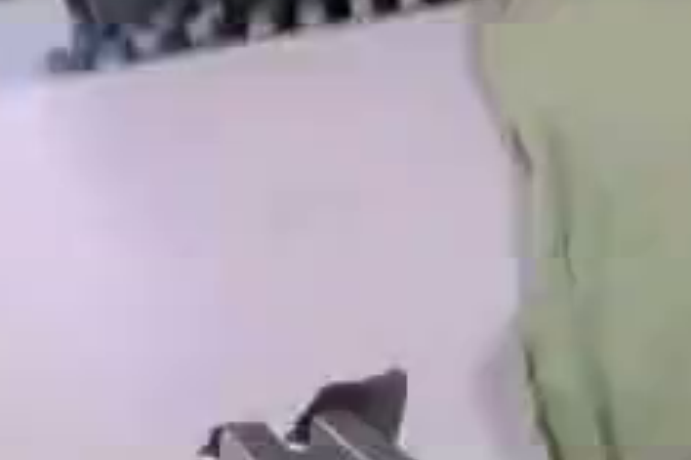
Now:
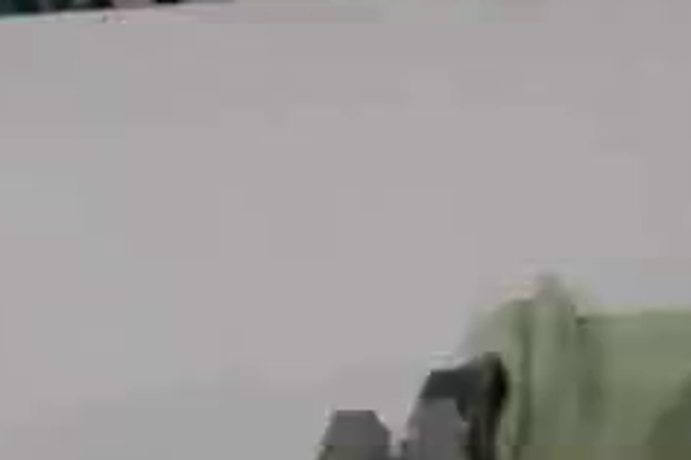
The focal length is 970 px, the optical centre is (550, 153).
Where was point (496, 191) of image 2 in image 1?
[525, 77]
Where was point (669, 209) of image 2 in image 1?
[620, 72]
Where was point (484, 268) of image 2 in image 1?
[518, 105]
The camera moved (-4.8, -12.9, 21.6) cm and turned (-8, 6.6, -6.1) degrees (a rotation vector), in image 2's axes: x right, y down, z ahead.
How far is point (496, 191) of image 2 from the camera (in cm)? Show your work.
In image 1: (525, 77)
Lens distortion: small
Without the rotation = (525, 77) rotated by (8, -6.6, 6.1) degrees = (427, -71)
Shift in y = -71 - 191 = -262 px
Pixels from centre = -71 - 153 = -224 px
Depth = (focal length * move down - pixels from centre * move ahead) / shift = (970 * (-12.9) - (-224) * 21.6) / (-262) = (-12513 - (-4838.4)) / (-262) = -7674.6 / (-262) = 29.3 cm
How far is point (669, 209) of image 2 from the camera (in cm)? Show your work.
In image 1: (620, 72)
Lens distortion: small
Without the rotation = (620, 72) rotated by (8, -6.6, 6.1) degrees = (524, -64)
Shift in y = -64 - 209 = -273 px
Pixels from centre = -64 - 153 = -217 px
Depth = (focal length * move down - pixels from centre * move ahead) / shift = (970 * (-12.9) - (-217) * 21.6) / (-273) = (-12513 - (-4687.2)) / (-273) = -7825.8 / (-273) = 28.7 cm
